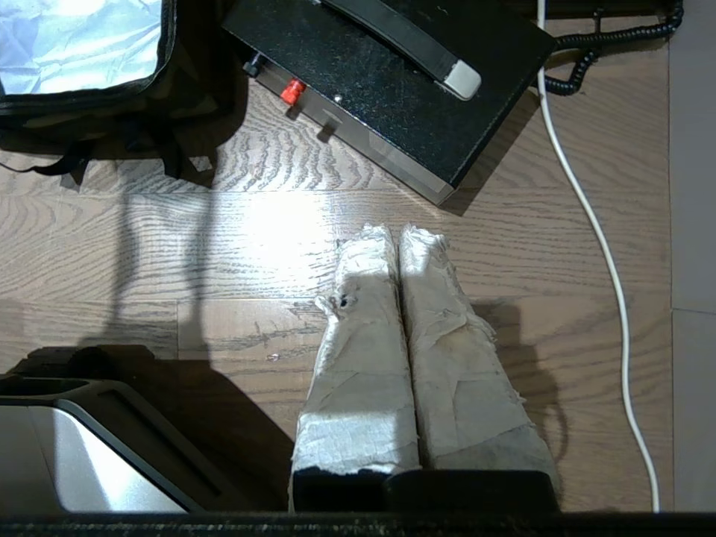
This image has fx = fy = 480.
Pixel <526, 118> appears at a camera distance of 22.9 inches.
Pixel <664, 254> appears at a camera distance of 22.8 inches.
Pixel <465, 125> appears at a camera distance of 17.2 inches.
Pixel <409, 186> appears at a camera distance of 22.3 inches.
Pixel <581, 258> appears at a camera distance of 22.9 inches.
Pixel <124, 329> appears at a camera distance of 23.3 inches.
